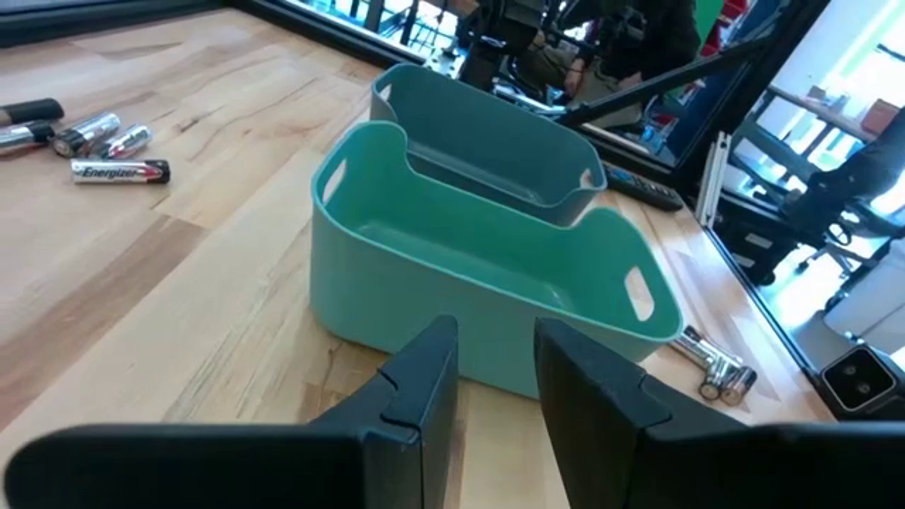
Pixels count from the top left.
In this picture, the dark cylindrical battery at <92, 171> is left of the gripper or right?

left

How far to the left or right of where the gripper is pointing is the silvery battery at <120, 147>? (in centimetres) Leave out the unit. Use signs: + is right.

-22.0

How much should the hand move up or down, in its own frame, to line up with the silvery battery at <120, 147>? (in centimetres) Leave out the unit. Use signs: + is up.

2.6

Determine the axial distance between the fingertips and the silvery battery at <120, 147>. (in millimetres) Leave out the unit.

192

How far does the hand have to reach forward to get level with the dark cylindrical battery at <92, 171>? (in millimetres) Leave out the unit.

167

